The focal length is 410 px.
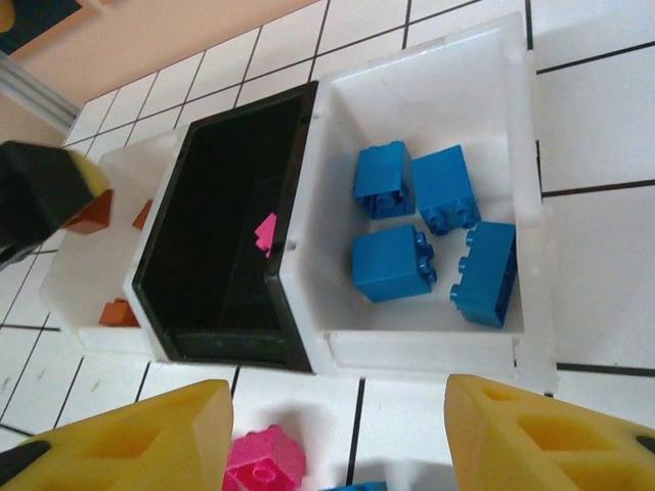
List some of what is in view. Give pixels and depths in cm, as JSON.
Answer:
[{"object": "worktop", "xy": [604, 124], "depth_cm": 23.9}, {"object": "blue-filled bin", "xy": [430, 112], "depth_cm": 25.5}, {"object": "pink brick", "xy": [265, 460], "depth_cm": 22.1}]

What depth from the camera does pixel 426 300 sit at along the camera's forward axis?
244 millimetres

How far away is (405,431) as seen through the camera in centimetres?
22.0

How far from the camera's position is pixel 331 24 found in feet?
1.42

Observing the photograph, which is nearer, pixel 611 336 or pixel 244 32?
pixel 611 336

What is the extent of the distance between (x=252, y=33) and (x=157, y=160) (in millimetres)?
254

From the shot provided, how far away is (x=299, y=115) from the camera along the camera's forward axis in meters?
0.28

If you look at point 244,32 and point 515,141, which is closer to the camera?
point 515,141

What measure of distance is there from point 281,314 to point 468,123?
0.17 metres

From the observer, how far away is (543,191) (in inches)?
9.45

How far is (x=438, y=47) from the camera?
0.22 metres

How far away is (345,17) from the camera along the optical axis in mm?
423

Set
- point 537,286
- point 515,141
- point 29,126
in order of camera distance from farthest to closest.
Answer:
point 29,126 → point 515,141 → point 537,286

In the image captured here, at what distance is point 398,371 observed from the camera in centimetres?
19.9

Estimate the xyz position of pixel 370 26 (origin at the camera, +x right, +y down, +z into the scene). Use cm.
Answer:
(4.3, -22.0, 39.5)

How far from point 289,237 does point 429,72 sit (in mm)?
125

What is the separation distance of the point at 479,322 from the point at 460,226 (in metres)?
0.07

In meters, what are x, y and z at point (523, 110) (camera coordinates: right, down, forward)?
(0.089, -0.063, 0.181)
